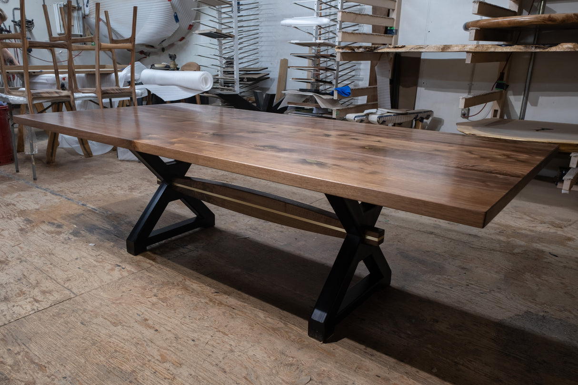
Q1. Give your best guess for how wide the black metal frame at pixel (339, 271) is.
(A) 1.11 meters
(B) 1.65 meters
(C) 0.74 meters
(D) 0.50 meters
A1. C

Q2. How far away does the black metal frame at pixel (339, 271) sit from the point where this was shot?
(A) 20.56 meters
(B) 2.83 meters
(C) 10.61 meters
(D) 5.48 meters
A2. B

